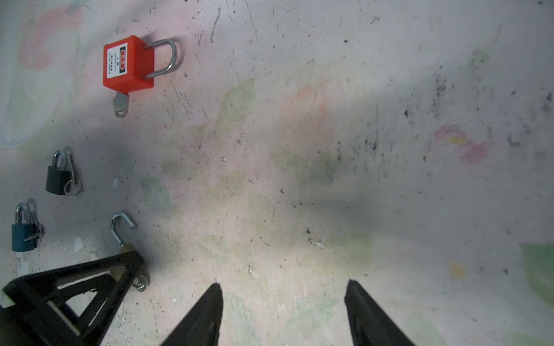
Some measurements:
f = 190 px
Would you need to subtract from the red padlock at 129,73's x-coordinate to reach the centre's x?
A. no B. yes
A

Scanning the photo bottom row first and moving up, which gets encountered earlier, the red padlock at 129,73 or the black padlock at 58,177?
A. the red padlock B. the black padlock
B

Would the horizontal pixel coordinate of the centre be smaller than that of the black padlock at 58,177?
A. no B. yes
A

